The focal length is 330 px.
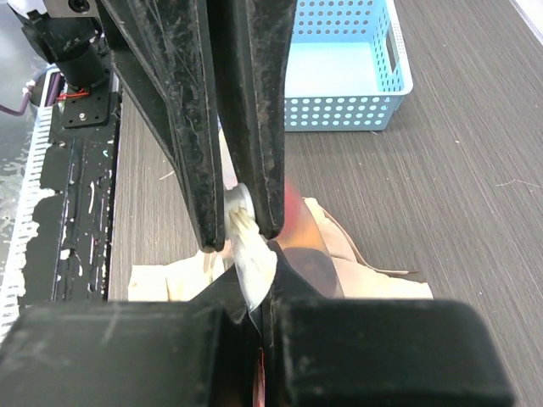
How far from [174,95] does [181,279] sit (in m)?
0.327

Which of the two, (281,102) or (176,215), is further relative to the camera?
(176,215)

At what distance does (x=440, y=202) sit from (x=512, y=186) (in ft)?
0.334

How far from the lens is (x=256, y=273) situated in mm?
94

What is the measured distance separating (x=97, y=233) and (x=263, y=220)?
411mm

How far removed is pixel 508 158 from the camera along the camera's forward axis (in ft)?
1.504

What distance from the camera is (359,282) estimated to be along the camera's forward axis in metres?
0.352

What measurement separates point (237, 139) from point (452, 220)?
415 millimetres

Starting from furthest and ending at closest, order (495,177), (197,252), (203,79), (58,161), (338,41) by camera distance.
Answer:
(338,41) > (58,161) > (495,177) > (197,252) > (203,79)

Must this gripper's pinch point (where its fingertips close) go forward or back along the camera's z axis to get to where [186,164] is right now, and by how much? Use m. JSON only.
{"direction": "back", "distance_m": 0.071}

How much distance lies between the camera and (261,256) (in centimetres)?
9.3

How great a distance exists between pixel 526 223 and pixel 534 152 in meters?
0.118

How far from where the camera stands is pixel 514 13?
1.924ft

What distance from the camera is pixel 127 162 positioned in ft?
1.583

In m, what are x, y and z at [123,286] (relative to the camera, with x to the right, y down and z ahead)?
(-0.174, 0.096, 0.402)

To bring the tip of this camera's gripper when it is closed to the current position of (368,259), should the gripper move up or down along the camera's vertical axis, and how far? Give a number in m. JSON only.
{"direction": "down", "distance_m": 0.046}

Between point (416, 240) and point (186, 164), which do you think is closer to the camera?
point (186, 164)

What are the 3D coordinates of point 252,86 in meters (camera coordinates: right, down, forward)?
(-0.003, -0.027, 0.074)

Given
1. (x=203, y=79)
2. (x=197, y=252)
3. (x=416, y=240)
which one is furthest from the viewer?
(x=416, y=240)

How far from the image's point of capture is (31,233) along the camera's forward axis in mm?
436

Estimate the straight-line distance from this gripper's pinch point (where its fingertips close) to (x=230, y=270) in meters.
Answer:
0.045

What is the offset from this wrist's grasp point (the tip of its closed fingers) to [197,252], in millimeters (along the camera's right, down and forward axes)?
(-78, 34, 236)

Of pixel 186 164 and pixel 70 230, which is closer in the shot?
pixel 186 164

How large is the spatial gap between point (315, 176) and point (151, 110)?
0.370m

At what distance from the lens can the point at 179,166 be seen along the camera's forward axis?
0.290ft

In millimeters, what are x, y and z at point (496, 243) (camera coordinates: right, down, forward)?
(283, 45, 407)

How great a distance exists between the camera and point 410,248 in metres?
0.409
